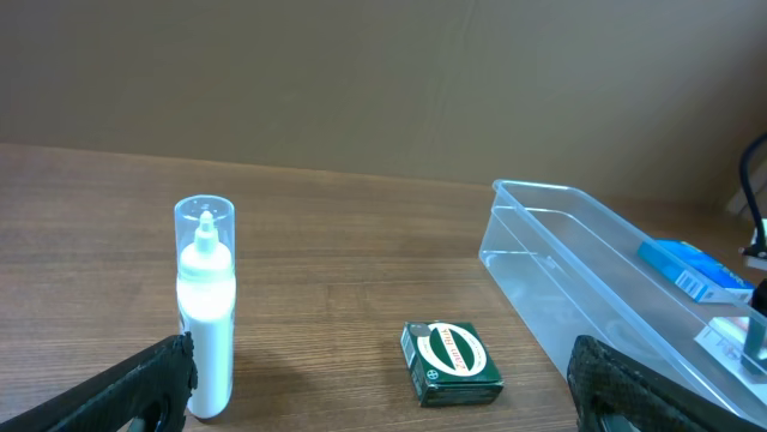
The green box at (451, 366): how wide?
6.6 cm wide.
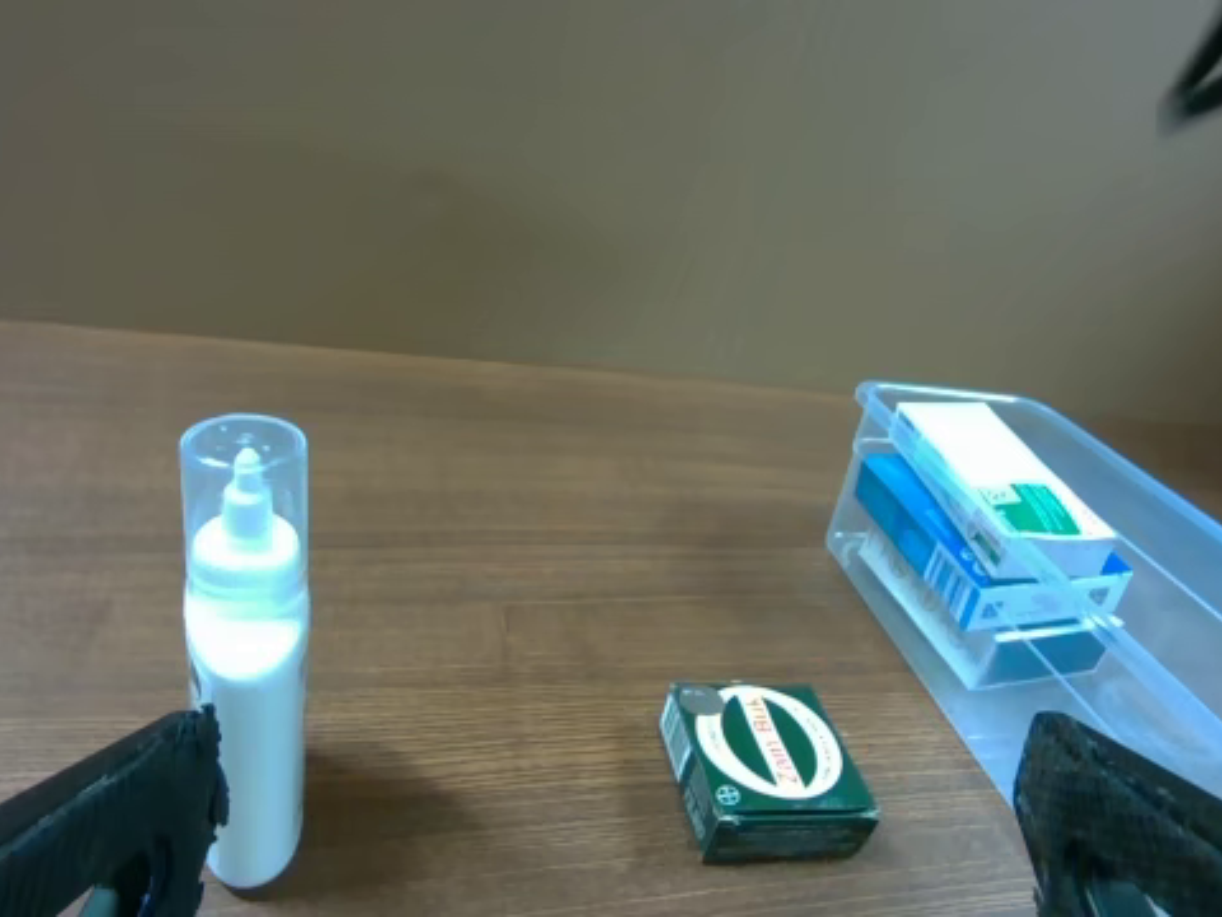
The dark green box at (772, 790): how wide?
6.5 cm wide.
